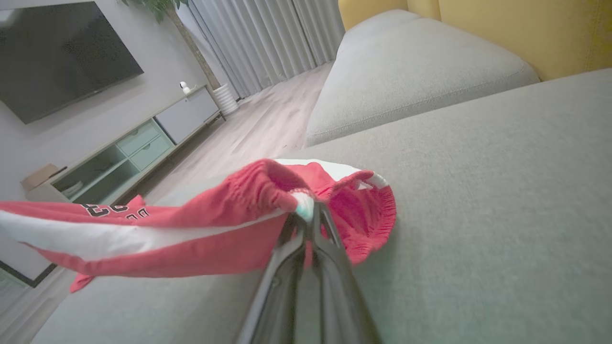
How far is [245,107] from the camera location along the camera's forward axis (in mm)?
3241

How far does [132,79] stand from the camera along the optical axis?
2373 mm

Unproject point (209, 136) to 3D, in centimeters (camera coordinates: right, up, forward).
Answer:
(-113.4, 63.5, 275.0)

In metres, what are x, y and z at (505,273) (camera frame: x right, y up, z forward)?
(0.146, -0.060, 0.168)

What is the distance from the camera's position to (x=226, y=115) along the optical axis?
10.993 feet

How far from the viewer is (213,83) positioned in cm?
318.0

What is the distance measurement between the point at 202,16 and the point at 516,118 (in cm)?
423.4

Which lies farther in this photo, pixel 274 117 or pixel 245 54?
pixel 245 54

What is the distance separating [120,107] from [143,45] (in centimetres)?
85.7

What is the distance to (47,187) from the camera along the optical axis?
1451mm

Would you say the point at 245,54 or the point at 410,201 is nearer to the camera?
the point at 410,201

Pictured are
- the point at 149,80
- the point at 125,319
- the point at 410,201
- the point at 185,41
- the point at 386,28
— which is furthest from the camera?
the point at 185,41

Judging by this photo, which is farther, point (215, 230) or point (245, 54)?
point (245, 54)

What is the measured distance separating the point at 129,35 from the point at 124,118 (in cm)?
95.8

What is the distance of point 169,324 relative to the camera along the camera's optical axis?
272 mm

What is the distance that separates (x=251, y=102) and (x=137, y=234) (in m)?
3.53

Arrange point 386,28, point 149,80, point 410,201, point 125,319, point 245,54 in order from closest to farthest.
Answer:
1. point 410,201
2. point 125,319
3. point 386,28
4. point 149,80
5. point 245,54

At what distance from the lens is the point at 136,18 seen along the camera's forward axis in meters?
2.50

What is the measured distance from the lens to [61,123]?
179.3 cm

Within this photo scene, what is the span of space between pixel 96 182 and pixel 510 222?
91.25 inches

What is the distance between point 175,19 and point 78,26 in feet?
3.85

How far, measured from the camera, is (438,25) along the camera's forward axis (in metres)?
0.92

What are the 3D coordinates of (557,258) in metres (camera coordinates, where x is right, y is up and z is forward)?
(0.180, -0.048, 0.160)
